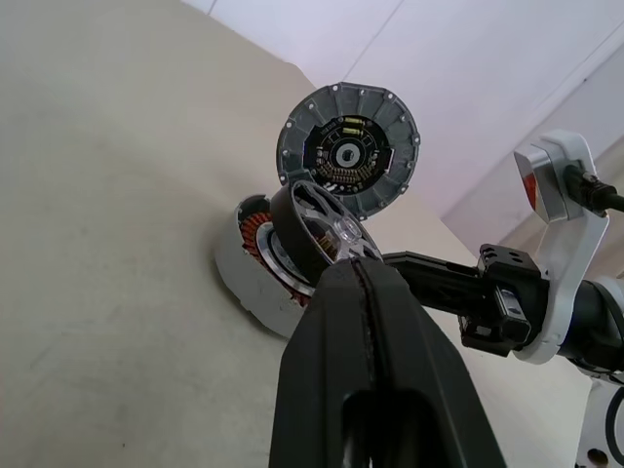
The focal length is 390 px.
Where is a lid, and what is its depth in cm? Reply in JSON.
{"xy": [349, 138], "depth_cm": 23.8}
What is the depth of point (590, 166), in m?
0.18
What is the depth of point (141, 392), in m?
0.14
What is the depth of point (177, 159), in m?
0.26
